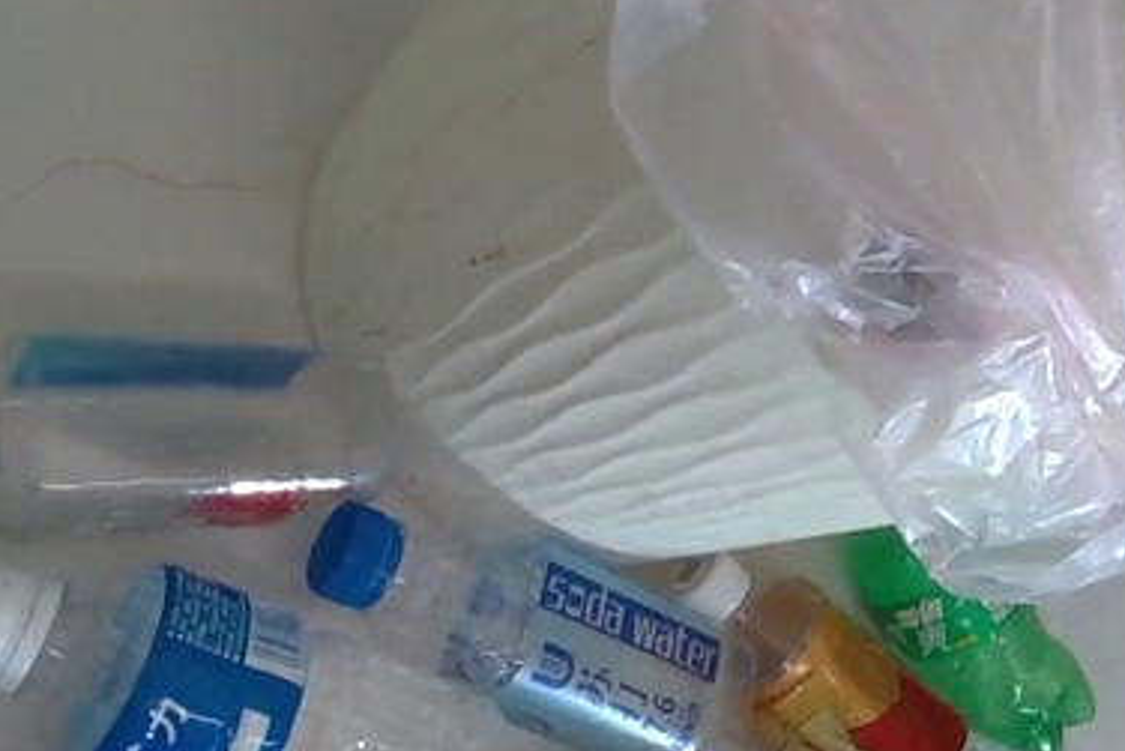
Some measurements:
In this photo, which edge of the blue-capped bottle seen at 73,432 faces toward the blue-labelled bottle seen at 590,659: left or right?
Right.

If the blue-labelled bottle seen at 590,659 slides right in the image, does the sideways gap between it and the blue-capped bottle seen at 73,432 get smaller?
No.

